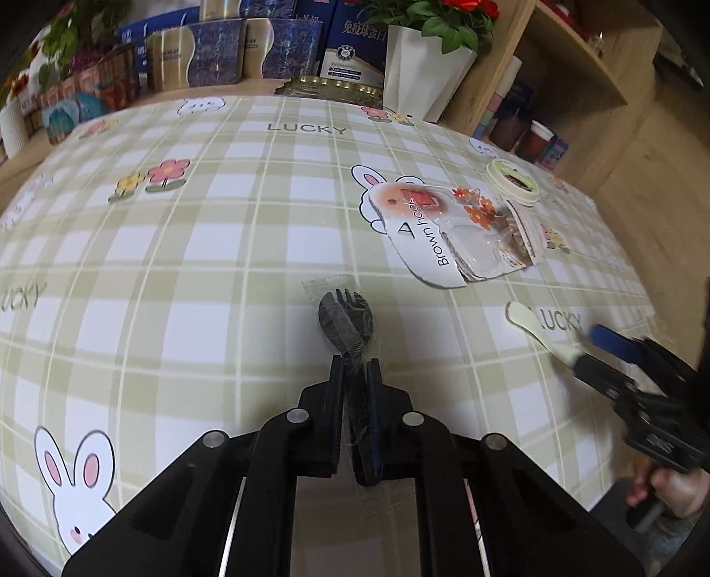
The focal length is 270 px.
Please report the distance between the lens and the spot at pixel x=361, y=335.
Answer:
143 millimeters
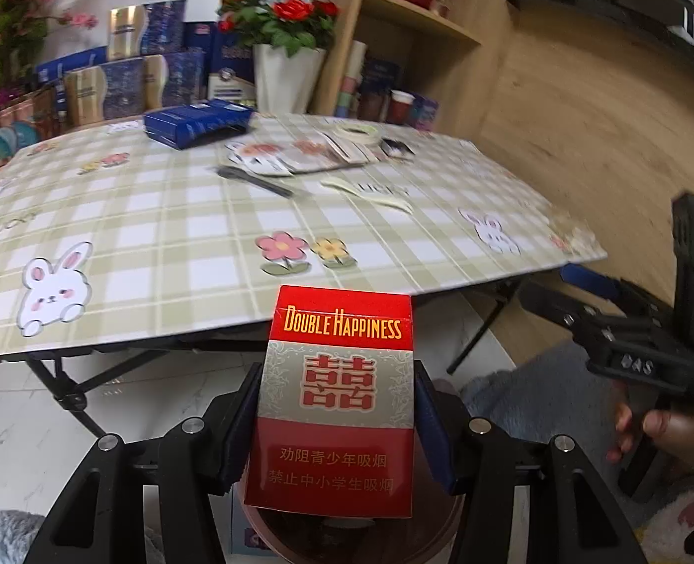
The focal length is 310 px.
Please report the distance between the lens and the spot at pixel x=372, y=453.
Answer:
89 millimeters
